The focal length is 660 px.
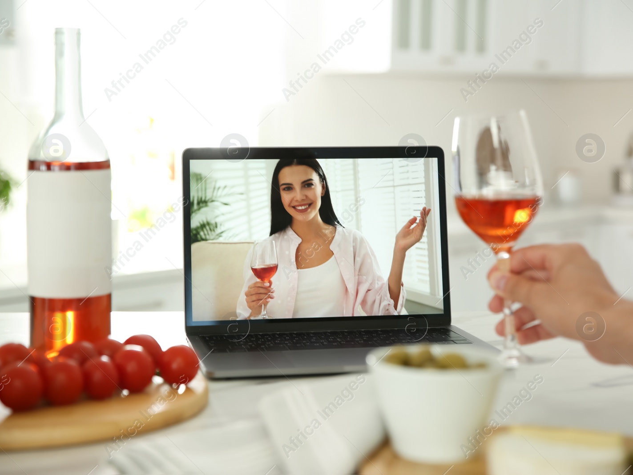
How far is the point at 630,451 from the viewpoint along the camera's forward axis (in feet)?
1.45

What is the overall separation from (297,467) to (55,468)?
19 cm

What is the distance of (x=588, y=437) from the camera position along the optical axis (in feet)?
1.42

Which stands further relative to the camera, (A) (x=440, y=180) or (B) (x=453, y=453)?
(A) (x=440, y=180)

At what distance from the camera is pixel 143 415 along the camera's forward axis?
0.59 metres

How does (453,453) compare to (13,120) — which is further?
(13,120)

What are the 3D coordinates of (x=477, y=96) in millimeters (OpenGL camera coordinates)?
(893, 779, -3635)

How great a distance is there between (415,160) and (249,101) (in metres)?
1.90

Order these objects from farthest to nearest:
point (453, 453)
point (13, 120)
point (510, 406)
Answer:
point (13, 120), point (510, 406), point (453, 453)

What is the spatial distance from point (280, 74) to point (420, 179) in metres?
2.00

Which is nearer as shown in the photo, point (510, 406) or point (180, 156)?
point (510, 406)

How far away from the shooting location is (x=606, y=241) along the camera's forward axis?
3491 millimetres

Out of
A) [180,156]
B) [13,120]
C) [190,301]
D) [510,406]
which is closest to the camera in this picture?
[510,406]

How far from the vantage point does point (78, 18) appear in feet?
7.82

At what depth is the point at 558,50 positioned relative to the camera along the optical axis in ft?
11.2

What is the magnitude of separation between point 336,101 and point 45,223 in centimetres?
250

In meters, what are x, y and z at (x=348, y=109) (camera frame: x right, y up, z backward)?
(0.16, 0.61, -3.16)

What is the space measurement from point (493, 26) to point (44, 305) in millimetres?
2868

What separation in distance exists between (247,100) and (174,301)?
96cm

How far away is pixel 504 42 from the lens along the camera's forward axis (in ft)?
10.4

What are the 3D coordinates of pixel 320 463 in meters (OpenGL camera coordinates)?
(0.00, -0.16, -0.47)

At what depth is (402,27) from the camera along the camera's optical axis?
2904mm

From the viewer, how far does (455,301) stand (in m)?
3.07
